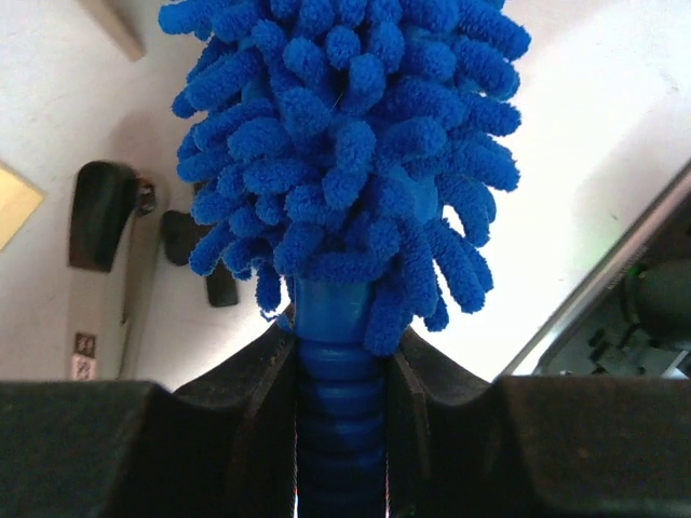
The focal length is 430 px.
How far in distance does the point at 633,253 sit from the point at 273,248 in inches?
12.10

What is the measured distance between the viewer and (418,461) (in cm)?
6.7

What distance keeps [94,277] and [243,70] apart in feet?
0.656

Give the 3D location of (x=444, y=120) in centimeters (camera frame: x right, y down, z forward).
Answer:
(2.2, -3.0, 9.3)

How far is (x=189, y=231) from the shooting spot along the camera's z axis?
0.930 ft

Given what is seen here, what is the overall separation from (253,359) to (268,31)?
0.073 meters

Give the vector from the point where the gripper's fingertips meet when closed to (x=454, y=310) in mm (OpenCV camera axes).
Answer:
(80, 19, 156)

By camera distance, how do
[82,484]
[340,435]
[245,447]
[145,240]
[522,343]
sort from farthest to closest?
[522,343] → [145,240] → [340,435] → [245,447] → [82,484]

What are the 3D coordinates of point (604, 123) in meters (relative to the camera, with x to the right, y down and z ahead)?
(0.195, -0.102, 0.317)

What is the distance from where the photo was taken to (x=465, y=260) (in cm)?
10.4

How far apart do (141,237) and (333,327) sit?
0.222 meters

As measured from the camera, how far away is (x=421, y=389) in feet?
0.245

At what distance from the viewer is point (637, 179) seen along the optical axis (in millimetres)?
317

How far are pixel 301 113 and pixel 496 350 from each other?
0.866 feet

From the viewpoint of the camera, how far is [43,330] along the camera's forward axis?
289 millimetres

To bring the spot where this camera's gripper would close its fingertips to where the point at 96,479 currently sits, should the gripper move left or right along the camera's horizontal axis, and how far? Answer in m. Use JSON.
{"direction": "left", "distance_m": 0.016}

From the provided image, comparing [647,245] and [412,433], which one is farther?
[647,245]

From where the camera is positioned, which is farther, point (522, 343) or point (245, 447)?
point (522, 343)

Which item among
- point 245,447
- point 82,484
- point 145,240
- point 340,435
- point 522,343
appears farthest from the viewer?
point 522,343

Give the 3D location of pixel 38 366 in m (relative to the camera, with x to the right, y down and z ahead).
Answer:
(-0.211, 0.074, 0.288)

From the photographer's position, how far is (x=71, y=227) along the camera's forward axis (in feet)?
0.789

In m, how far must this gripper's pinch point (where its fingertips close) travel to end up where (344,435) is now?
0.049

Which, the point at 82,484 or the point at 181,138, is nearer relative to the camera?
the point at 82,484

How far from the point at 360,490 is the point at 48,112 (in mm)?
326

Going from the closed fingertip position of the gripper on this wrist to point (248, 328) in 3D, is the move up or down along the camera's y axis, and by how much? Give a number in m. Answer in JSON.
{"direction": "down", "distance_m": 0.031}

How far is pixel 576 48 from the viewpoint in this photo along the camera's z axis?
318 millimetres

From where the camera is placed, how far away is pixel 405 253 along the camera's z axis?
0.330 feet
